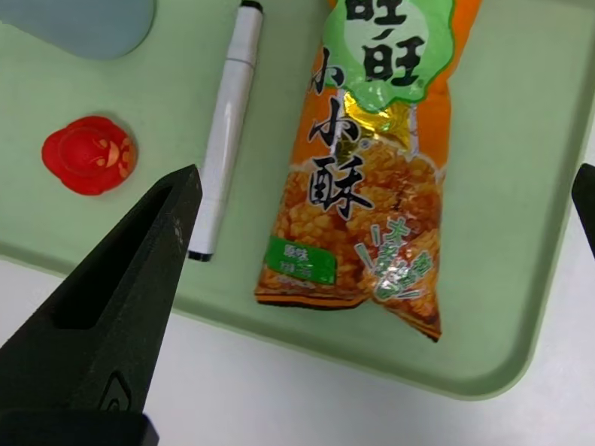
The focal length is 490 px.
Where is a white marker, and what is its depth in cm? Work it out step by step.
Pixel: (240, 56)
Opposite edges: (197, 260), (254, 1)
Apparent size = √((254 − 197)² + (260 − 1)²) = 265 px
Physical size ≈ 15.2 cm
Depth = focal length × physical size / apparent size = 490 × 15.2 / 265 = 28.1 cm
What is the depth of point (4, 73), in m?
0.311
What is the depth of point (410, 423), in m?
0.272
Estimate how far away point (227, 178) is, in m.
0.282
